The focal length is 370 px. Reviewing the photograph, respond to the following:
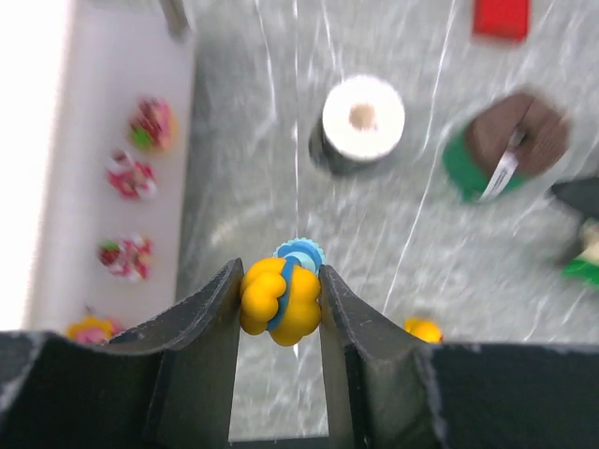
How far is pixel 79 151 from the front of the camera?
0.427 m

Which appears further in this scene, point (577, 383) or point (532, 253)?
point (532, 253)

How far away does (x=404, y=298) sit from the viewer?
0.524 m

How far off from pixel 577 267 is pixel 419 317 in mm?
227

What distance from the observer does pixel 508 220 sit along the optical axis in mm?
560

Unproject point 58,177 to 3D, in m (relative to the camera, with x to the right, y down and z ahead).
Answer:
(-0.277, -0.057, 0.419)

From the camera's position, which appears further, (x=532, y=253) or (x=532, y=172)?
(x=532, y=253)

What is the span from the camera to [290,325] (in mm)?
125

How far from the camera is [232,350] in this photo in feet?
0.385

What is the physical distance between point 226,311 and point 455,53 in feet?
2.051

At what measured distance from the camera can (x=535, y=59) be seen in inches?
23.64

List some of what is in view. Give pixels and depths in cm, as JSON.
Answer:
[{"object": "yellow toy", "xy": [279, 304], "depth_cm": 12.5}]

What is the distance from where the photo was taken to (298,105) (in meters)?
0.537

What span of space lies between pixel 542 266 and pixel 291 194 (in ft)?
1.317

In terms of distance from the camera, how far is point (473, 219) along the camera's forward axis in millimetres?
552

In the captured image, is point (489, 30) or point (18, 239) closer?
point (18, 239)

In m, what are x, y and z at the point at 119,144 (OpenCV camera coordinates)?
(-0.213, -0.098, 0.434)

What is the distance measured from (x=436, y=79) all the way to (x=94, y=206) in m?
0.522
